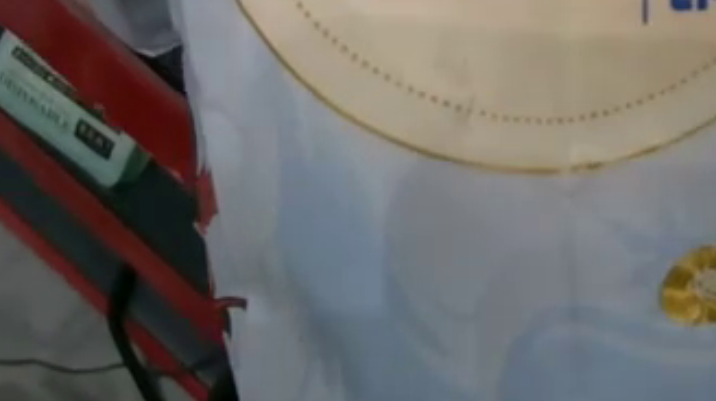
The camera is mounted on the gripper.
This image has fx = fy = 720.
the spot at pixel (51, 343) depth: 1.229 metres
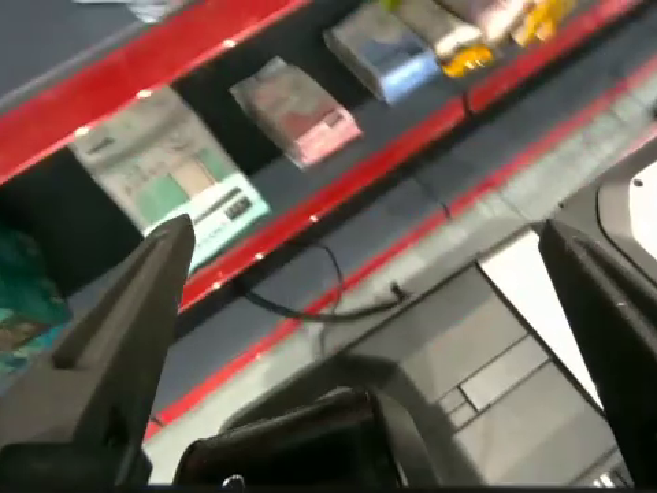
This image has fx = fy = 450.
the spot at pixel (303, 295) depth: 1.112 metres
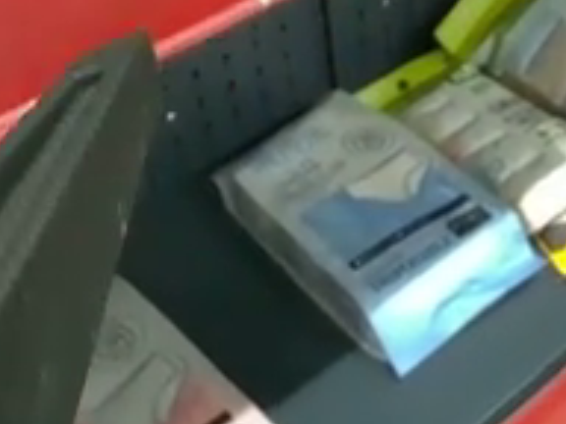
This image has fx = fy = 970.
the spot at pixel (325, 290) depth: 0.623 metres
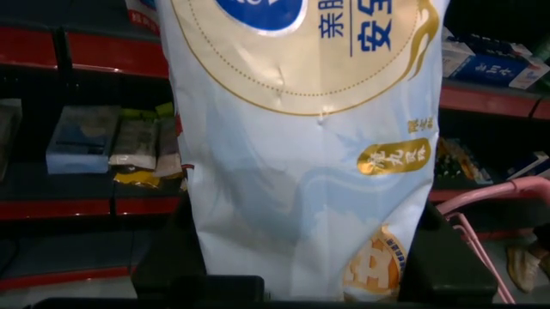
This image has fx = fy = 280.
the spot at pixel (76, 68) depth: 0.341 metres
